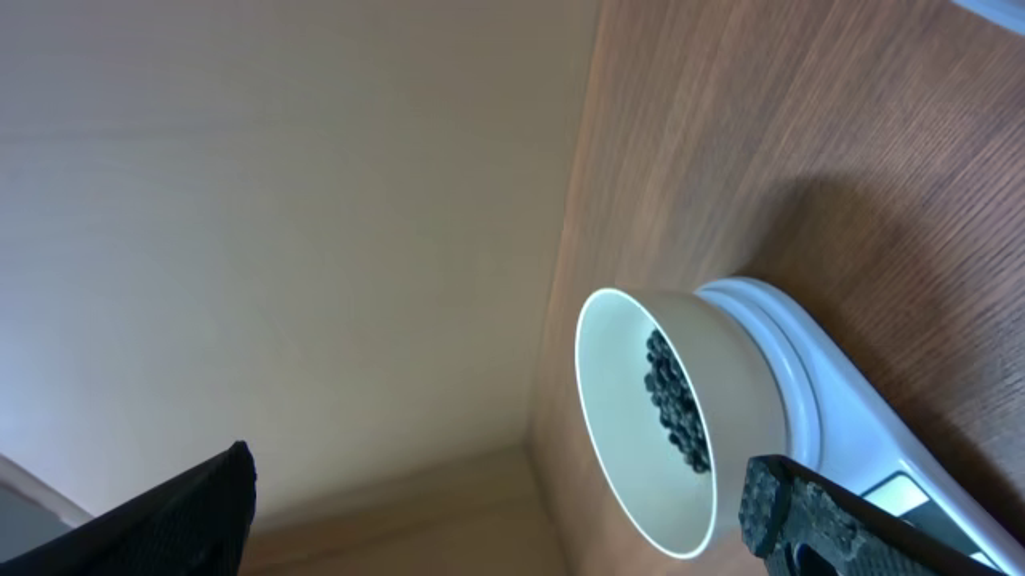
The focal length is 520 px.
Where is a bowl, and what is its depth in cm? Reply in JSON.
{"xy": [681, 504], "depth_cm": 35.0}
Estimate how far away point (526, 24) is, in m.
0.455
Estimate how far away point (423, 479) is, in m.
1.064
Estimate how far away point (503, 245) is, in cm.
65.3
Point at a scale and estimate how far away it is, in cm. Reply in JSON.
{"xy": [856, 445], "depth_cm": 26.3}
